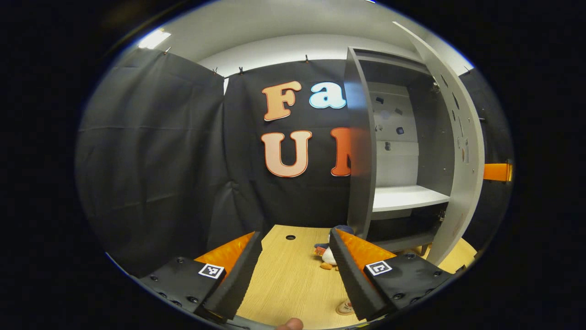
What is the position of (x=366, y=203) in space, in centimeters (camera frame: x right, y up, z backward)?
(20.9, -12.2, -39.3)

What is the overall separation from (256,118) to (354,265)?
1032 mm

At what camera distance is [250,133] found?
3.171ft

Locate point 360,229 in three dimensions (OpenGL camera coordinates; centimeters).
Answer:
(21.6, -23.6, -42.0)

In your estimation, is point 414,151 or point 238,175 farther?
point 238,175

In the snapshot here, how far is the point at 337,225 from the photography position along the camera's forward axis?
89.4 centimetres

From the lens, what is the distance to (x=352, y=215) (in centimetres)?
59.4

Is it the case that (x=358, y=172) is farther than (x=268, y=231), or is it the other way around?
(x=268, y=231)

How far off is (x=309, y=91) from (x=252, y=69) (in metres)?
0.573

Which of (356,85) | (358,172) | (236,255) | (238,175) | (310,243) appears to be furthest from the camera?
(238,175)

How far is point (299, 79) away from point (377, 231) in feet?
3.743

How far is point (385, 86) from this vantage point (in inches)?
22.53

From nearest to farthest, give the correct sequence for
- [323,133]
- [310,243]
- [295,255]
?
[295,255]
[310,243]
[323,133]

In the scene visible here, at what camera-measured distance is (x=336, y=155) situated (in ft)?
2.755

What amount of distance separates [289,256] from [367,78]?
1.053 meters

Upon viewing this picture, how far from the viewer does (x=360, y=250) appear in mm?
95

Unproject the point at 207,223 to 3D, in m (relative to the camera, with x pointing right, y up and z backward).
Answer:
(-0.546, -0.395, -0.735)

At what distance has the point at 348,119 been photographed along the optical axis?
818mm

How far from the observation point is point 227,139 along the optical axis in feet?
3.047

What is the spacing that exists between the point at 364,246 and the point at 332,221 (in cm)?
87.4

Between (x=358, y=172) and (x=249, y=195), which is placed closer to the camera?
(x=358, y=172)

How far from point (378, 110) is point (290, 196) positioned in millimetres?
769

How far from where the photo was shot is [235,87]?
3.049 feet
